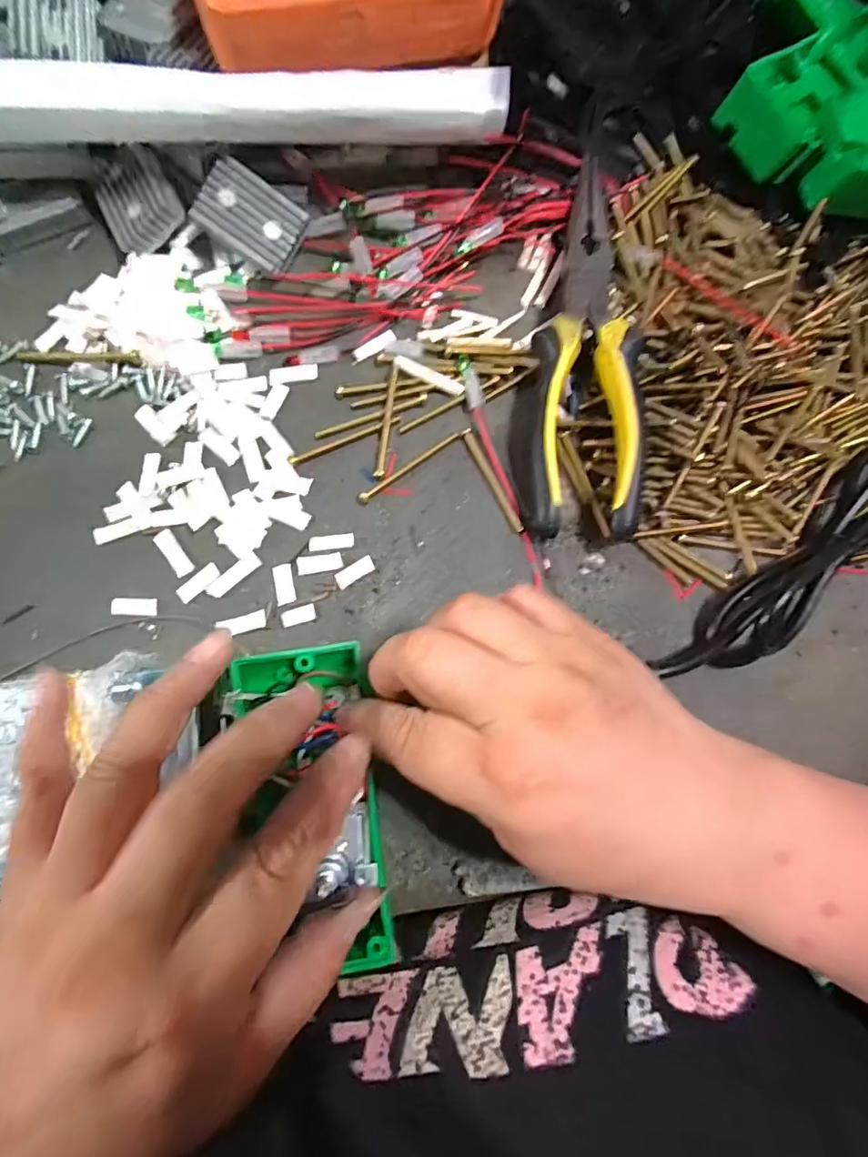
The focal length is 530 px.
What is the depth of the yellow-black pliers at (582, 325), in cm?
25.1
